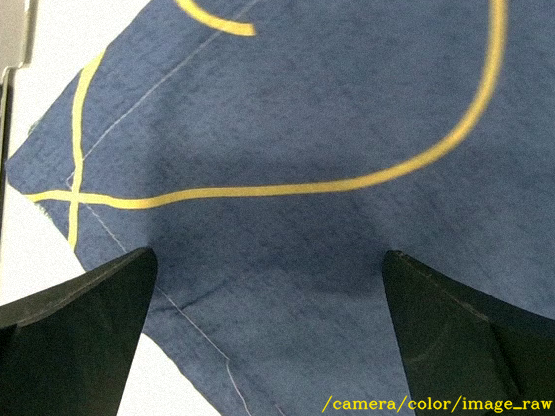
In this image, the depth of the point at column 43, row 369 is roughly 3.2 inches.
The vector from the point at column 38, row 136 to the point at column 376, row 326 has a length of 6.1 inches.
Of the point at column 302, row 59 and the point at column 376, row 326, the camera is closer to the point at column 302, row 59.
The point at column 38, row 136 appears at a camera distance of 6.0 inches.
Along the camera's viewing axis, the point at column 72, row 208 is 6.3 inches out.
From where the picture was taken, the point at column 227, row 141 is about 5.5 inches away.
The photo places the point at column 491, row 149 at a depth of 5.1 inches.
